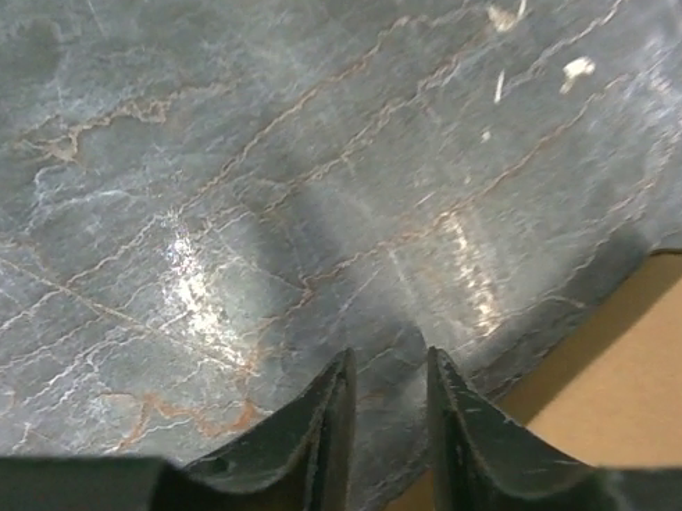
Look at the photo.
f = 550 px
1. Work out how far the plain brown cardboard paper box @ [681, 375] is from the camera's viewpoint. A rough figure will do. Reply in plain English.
That's 14 cm.
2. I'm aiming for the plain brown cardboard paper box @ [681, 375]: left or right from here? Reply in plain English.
My answer: right.
